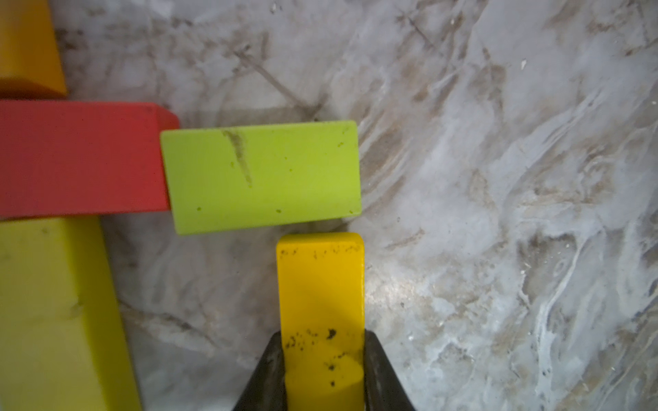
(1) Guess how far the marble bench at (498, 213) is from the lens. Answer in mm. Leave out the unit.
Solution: 106
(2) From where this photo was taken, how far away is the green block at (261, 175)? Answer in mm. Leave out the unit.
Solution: 74
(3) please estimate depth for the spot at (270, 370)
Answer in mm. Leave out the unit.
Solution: 74
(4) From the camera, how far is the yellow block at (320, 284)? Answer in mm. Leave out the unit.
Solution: 78
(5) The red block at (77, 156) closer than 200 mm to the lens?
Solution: Yes.
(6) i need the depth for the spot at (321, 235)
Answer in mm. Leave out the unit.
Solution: 82
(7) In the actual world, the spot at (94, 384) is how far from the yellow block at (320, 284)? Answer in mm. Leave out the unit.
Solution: 79
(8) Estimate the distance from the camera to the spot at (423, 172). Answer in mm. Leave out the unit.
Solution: 98
